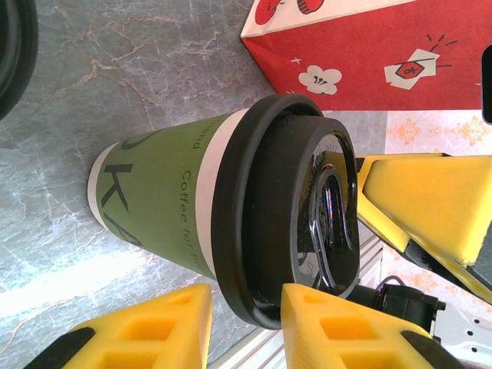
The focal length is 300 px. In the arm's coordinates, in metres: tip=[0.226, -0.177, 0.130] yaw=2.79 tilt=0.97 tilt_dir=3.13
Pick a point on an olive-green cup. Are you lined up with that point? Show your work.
Olive-green cup: at (161, 200)
Going straight down, the gripper lands at: (246, 297)
Offset right in the image ≈ -0.002 m
Offset up in the image ≈ 0.027 m
Image right, in the arm's axes = (cos(yaw), sin(yaw)) = (cos(2.79), sin(2.79)) = (-0.939, 0.344)
Image up, in the arm's axes = (-sin(yaw), cos(yaw)) = (-0.344, -0.939)
Move = offset right * image right + offset up * image up = -0.002 * (-0.939, 0.344) + 0.027 * (-0.344, -0.939) = (-0.007, -0.026) m
Target = tip + move = (0.226, -0.177) + (-0.007, -0.026) = (0.219, -0.203) m
Length of the move = sqrt((-0.007)^2 + (-0.026)^2) = 0.027 m
Lined up (within 0.02 m)? 0.027 >= 0.02, so no
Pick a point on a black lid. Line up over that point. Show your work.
Black lid: at (284, 207)
Going straight down, the gripper lands at: (246, 297)
Offset right in the image ≈ 0.004 m
Offset up in the image ≈ 0.029 m
Image right, in the arm's axes = (cos(yaw), sin(yaw)) = (cos(2.79), sin(2.79)) = (-0.939, 0.344)
Image up, in the arm's axes = (-sin(yaw), cos(yaw)) = (-0.344, -0.939)
Move = offset right * image right + offset up * image up = 0.004 * (-0.939, 0.344) + 0.029 * (-0.344, -0.939) = (-0.014, -0.026) m
Target = tip + move = (0.226, -0.177) + (-0.014, -0.026) = (0.212, -0.203) m
Length of the move = sqrt((-0.014)^2 + (-0.026)^2) = 0.030 m
Lined up already (within 0.02 m)? 0.030 >= 0.02, so no
